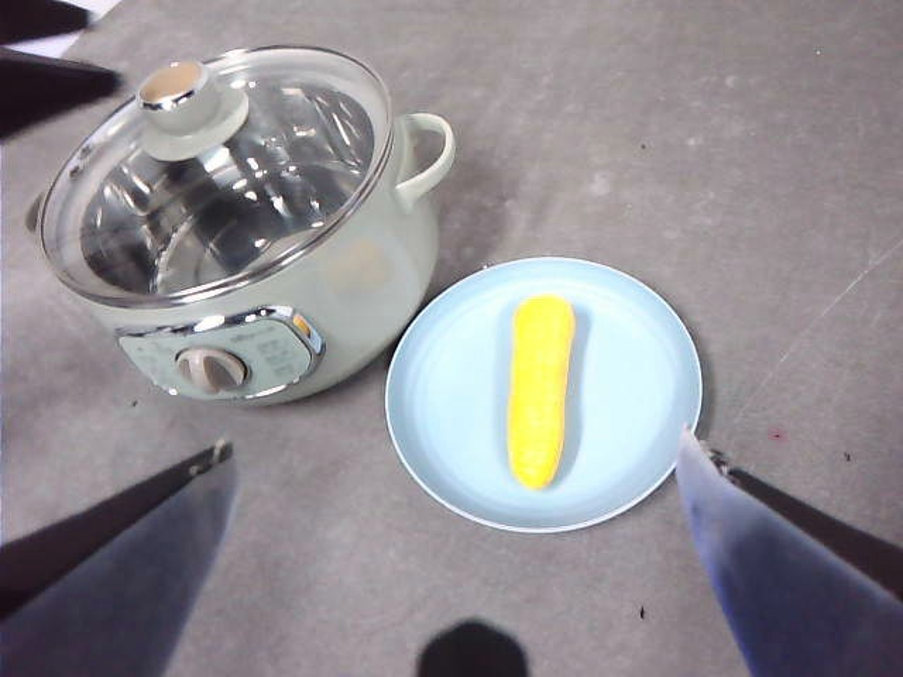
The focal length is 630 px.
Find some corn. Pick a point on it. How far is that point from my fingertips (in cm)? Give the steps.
Where the fingertips would meet: at (462, 458), depth ~ 13.4 cm
Corn: at (541, 388), depth ~ 38.5 cm
Ahead = object depth - fingertip depth = 38.5 - 13.4 = 25.1 cm
Right of the fingertips ~ 4.7 cm
Down from the fingertips ~ 0.6 cm
Distance = sqrt(ahead**2 + right**2 + down**2) = sqrt(25.1**2 + 4.7**2 + 0.6**2) = 25.5 cm
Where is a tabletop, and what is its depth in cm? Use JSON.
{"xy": [790, 155], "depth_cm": 49.8}
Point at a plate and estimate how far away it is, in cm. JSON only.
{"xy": [635, 353], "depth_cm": 42.3}
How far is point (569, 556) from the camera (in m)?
0.363
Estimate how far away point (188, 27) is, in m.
0.827
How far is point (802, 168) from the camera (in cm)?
48.9
